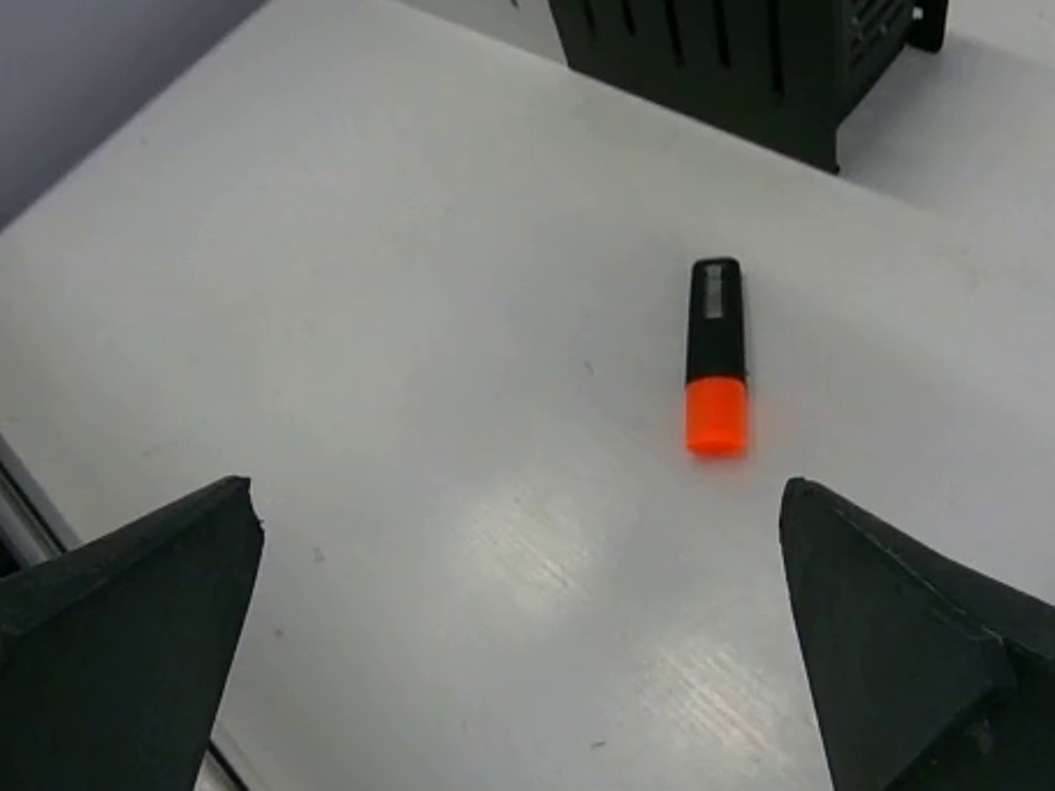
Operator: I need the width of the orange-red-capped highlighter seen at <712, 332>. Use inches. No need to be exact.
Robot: approximately 1 inch
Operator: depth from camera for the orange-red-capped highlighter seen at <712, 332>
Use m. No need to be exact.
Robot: approximately 0.43 metres
